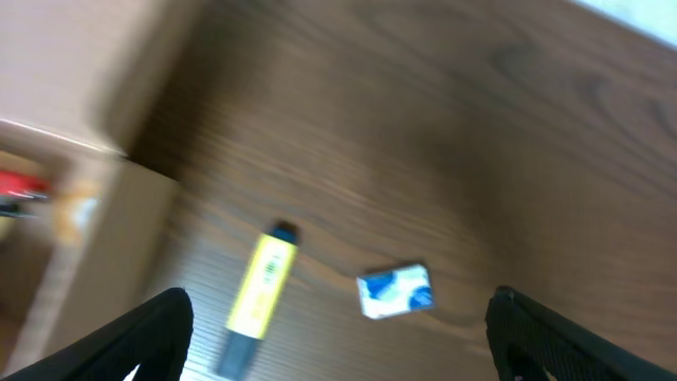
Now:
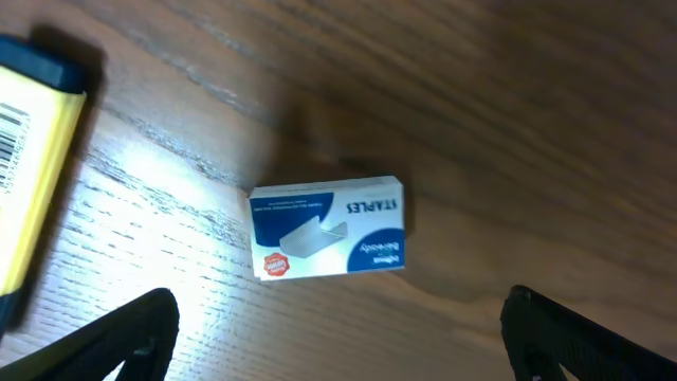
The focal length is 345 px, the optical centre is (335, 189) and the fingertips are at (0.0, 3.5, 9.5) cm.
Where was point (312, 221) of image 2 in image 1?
[389, 285]
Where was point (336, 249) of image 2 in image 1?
[402, 298]
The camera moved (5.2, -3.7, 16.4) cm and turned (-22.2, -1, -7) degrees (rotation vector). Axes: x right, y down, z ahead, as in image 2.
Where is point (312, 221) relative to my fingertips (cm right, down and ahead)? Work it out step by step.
In image 1: (389, 285)
Lens distortion: small
Without the rotation = (389, 285) rotated by (22.2, 1, 7) degrees = (390, 155)
Disparity in x = 390 - 312 = 78 px
Pixels from centre = 390 - 335 = 55 px
Depth = (focal length · move right - pixels from centre · move ahead) / disparity = (345 · 5.2 - 55 · 16.4) / 78 = (1794 - 902) / 78 = 892 / 78 = 11.4 cm
Right of the camera = (x - centre x) · depth / focal length = (312 - 335) · 11.4 / 345 = -0.8 cm
Down from the camera = (y - centre y) · depth / focal length = (221 - 189) · 11.4 / 345 = 1.1 cm
From the fingertips = (right, down, depth) - fingertips = (-0.8, 1.1, 11.4) - (0.0, 3.5, 9.5) = (-0.8, -2.4, 1.9) cm
Between the fingers? no
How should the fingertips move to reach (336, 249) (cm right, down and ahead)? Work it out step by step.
In image 1: (402, 298)
Lens distortion: small
Without the rotation = (402, 298) rotated by (22.2, 1, 7) degrees = (400, 169)
Disparity in y = 169 - 249 = -80 px
Pixels from centre = 169 - 189 = -20 px
Depth = (focal length · move down - pixels from centre · move ahead) / disparity = (345 · (-3.7) - (-20) · 16.4) / (-80) = (-1276.5 - (-328)) / (-80) = -948.5 / (-80) = 11.9 cm
Right of the camera = (x - centre x) · depth / focal length = (336 - 335) · 11.9 / 345 = 0.0 cm
Down from the camera = (y - centre y) · depth / focal length = (249 - 189) · 11.9 / 345 = 2.1 cm
From the fingertips = (right, down, depth) - fingertips = (0.0, 2.1, 11.9) - (0.0, 3.5, 9.5) = (0.0, -1.4, 2.4) cm
Between the fingers? no
